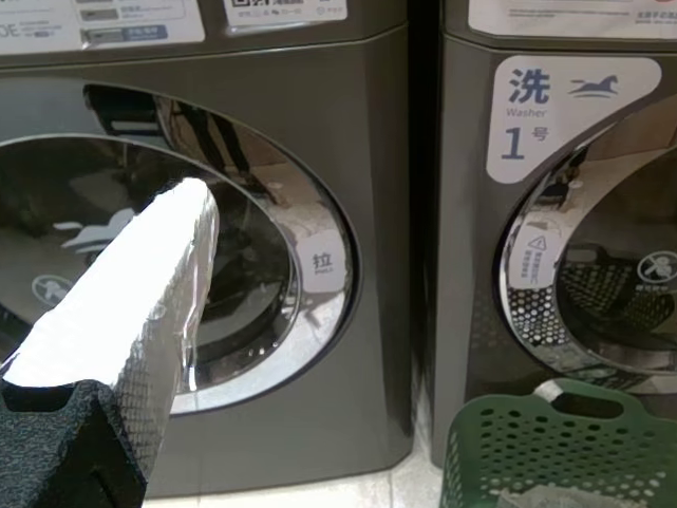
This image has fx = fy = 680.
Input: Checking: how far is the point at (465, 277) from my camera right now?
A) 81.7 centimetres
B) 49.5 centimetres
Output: A)
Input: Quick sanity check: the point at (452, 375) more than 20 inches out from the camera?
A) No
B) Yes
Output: B)
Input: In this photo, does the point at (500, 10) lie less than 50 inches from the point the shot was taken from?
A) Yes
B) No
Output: A)
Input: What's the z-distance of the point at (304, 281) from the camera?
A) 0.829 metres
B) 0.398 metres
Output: A)
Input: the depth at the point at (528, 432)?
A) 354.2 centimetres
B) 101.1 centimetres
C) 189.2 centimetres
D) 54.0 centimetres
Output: B)
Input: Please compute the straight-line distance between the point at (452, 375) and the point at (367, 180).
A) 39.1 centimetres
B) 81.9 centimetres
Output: A)
